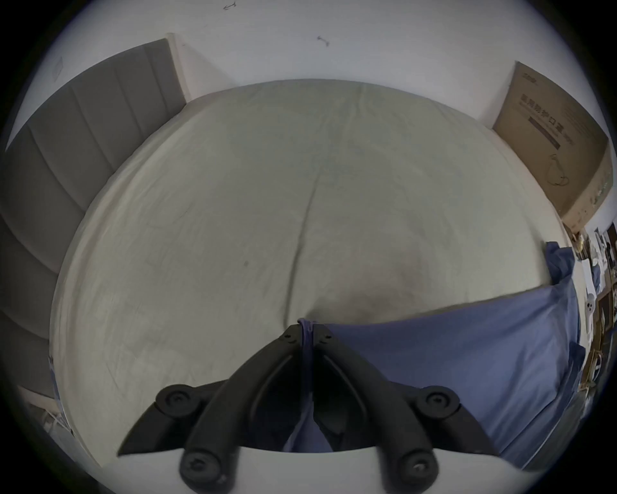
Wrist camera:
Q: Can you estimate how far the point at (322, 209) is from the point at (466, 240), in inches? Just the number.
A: 6.1
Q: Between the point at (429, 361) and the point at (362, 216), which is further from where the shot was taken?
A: point at (362, 216)
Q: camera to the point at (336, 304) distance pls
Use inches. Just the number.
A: 4.7
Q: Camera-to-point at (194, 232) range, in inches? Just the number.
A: 5.9
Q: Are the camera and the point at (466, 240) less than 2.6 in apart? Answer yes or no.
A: No.
